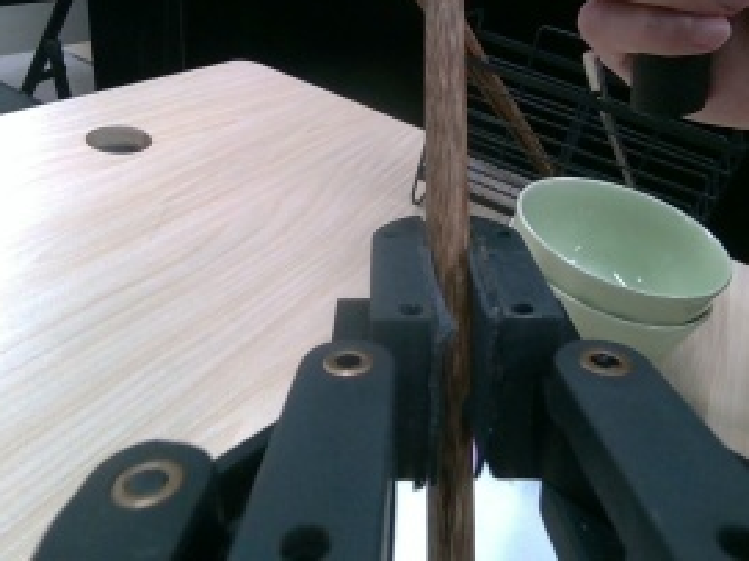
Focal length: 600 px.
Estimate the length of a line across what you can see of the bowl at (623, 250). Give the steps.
Real span ≈ 11.6 cm
Edges: (519, 210), (719, 290)
Apparent span = √((719 − 519)² + (290 − 210)²) = 215 px
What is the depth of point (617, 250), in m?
0.39
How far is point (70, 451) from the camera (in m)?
0.25
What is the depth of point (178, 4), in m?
1.49
